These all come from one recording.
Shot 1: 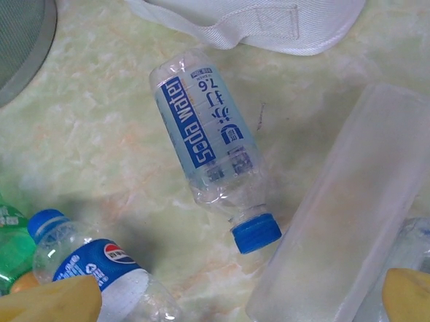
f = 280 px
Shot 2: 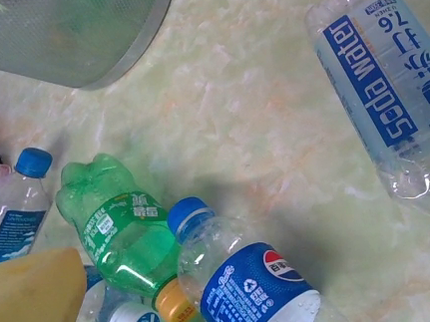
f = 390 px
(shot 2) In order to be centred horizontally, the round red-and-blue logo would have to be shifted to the left.
